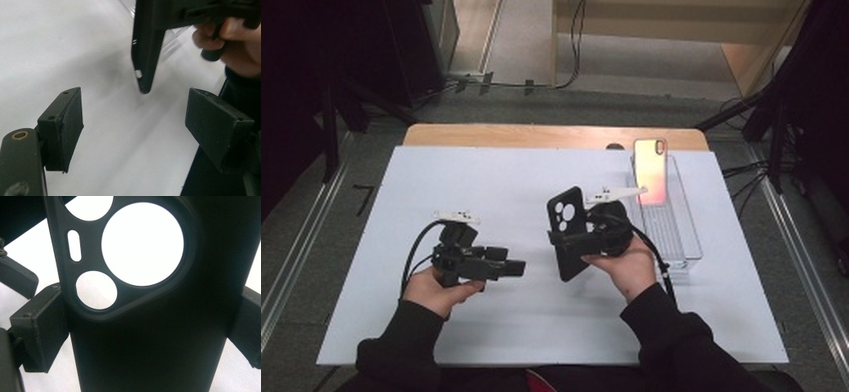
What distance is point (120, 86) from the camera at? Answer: 245 millimeters
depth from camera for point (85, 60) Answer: 226 millimeters
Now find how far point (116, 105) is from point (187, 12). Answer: 137 millimeters
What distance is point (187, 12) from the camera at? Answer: 123 millimeters
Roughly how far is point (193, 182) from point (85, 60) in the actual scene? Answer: 224 millimeters
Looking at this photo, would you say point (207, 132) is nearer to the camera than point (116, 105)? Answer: Yes
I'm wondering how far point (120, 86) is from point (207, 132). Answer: 166 millimeters
